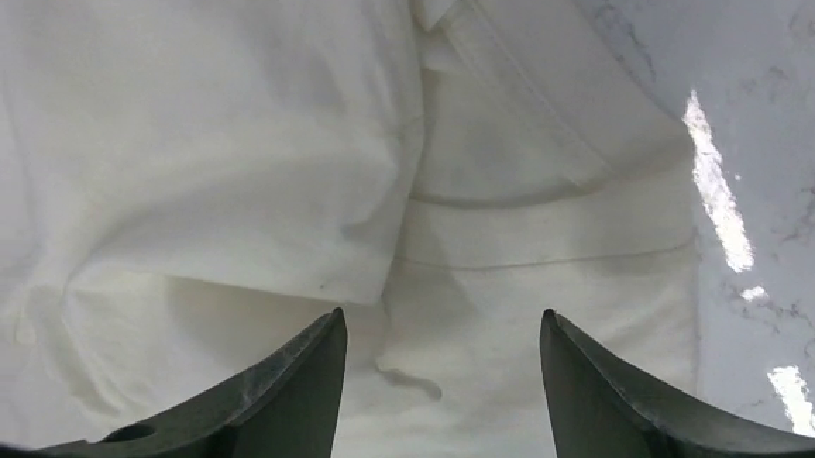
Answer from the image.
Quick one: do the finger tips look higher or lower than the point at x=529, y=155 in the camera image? The finger tips are lower in the camera image.
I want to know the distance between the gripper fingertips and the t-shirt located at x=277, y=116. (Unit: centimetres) I'd put it at 8.6 centimetres.
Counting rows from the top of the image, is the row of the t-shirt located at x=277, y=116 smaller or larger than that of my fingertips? The row number is smaller for the t-shirt located at x=277, y=116.
